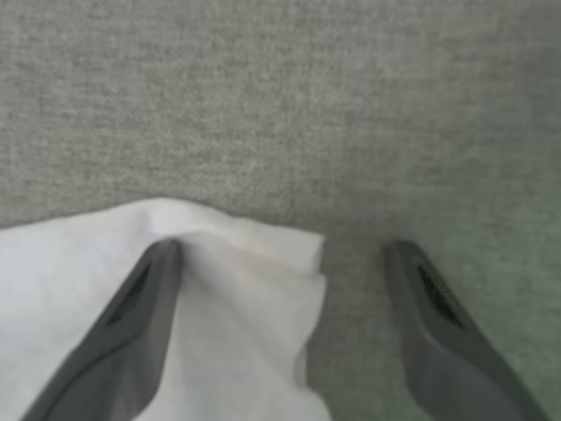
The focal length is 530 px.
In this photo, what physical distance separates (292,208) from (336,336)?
2.3 cm

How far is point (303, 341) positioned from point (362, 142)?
0.035 meters

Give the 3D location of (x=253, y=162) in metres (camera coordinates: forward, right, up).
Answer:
(0.091, -0.005, 0.008)

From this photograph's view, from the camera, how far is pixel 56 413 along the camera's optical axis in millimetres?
67

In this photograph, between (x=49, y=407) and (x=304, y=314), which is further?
(x=304, y=314)

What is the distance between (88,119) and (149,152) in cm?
1.4

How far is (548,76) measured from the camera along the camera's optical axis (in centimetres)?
8.2

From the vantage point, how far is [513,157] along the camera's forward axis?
0.084 meters

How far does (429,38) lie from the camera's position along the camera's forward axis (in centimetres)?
8.5

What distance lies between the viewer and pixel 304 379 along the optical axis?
0.089 m

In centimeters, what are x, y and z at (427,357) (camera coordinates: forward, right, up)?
(8.1, 2.3, -2.3)

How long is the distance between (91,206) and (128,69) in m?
0.026

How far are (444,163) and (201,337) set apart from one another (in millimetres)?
51

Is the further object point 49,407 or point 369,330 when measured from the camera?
point 369,330

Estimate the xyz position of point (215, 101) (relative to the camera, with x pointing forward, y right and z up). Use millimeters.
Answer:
(92, -11, 19)

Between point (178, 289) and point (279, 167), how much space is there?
0.028 meters

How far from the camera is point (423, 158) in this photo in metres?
0.086

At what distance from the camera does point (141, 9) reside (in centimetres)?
9.4

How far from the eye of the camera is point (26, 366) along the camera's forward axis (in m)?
0.099

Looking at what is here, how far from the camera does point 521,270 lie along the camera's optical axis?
84 mm
